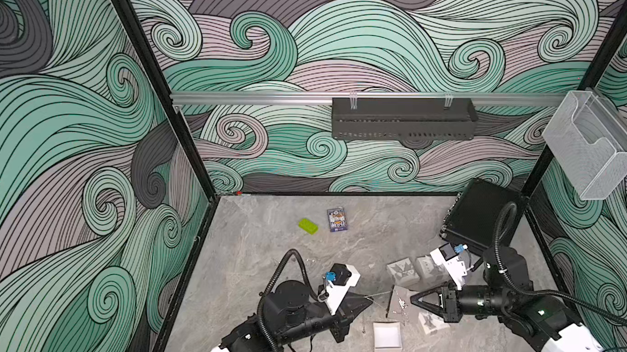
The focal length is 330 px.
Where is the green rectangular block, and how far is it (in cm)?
(305, 223), 112.2 cm
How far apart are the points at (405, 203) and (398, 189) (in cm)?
8.8
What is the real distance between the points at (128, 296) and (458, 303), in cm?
79.3
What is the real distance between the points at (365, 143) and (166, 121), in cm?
61.7
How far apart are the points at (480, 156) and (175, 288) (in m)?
1.10
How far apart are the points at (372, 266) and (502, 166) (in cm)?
60.8
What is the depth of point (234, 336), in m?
0.54
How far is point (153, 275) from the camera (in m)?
0.93
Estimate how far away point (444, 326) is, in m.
0.89
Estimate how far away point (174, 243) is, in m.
1.04
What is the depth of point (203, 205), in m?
1.24
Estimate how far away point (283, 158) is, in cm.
117.0
